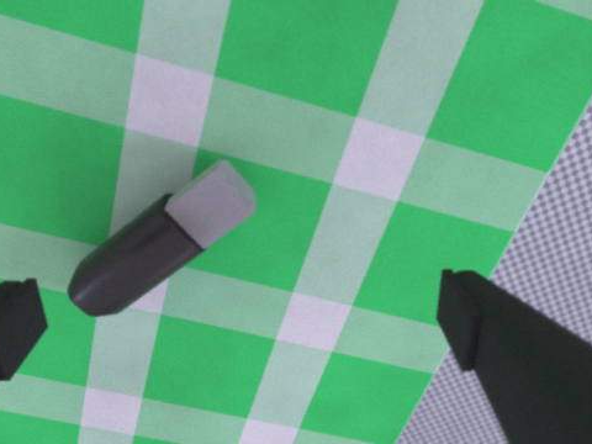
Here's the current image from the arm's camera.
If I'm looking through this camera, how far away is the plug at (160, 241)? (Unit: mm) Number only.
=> 116
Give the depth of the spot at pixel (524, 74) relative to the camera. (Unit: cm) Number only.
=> 11.7
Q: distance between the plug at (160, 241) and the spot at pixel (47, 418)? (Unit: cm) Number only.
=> 9.1
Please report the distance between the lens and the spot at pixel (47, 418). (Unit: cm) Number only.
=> 16.3
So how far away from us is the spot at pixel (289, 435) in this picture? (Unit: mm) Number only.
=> 170
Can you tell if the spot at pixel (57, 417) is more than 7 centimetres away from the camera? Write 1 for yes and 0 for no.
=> 1
